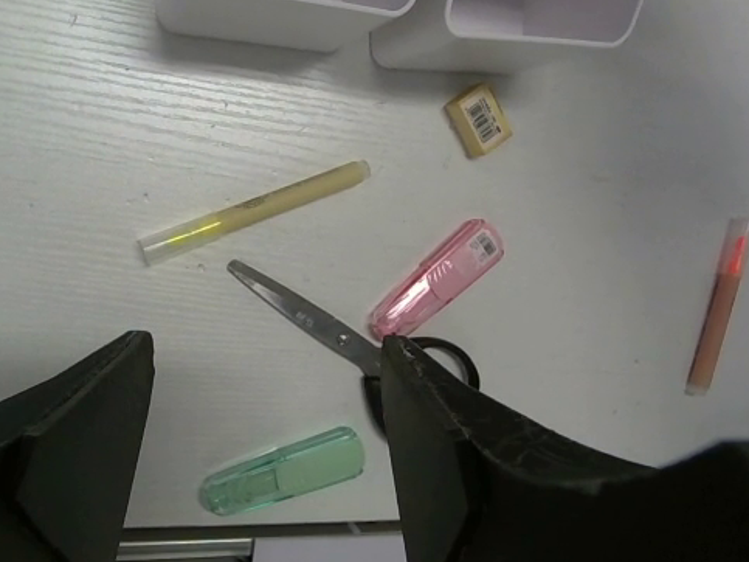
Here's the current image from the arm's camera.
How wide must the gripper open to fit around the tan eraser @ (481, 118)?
around 2.5 centimetres
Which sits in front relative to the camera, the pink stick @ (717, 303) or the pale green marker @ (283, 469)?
the pale green marker
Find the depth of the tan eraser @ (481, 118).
around 31.9 centimetres
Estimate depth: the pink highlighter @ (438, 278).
around 32.5 centimetres
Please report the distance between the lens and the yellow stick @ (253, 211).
around 29.7 centimetres
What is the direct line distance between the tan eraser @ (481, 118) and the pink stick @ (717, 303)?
around 21.9 centimetres
